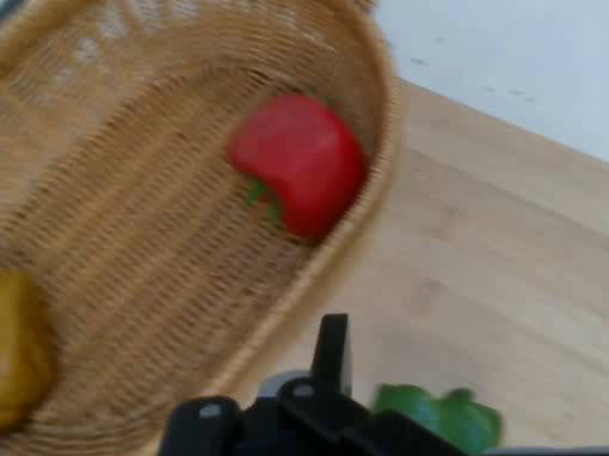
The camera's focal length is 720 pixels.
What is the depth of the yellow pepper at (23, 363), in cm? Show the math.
Real size ≈ 8.1 cm
Endpoints: (23, 273), (23, 420)
Size in the image = 420 − 273 = 147 px
Depth = focal length × real size ÷ size in the image = 720 × 8.1 ÷ 147 = 39.7 cm
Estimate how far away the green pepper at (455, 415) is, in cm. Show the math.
Real size ≈ 5.8 cm
Endpoints: (384, 384), (500, 436)
Size in the image = √((500 − 384)² + (436 − 384)²) = 127 px
Depth = focal length × real size ÷ size in the image = 720 × 5.8 ÷ 127 = 32.9 cm
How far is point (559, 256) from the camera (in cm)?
40.5
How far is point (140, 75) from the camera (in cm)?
48.9
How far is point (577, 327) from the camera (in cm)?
38.6
